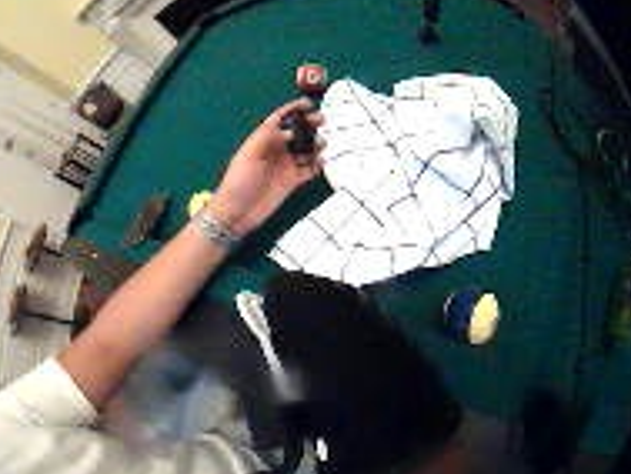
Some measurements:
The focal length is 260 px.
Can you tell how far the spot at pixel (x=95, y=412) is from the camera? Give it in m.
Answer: 0.217 m
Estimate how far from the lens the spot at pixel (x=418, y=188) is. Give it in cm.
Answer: 32.0 cm
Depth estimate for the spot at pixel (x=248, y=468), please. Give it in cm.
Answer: 30.3 cm
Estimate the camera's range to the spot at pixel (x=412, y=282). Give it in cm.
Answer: 28.9 cm
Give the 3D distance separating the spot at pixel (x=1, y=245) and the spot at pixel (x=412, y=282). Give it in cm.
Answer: 277.8 cm
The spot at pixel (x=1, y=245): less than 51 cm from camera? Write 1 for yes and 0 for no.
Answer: 0
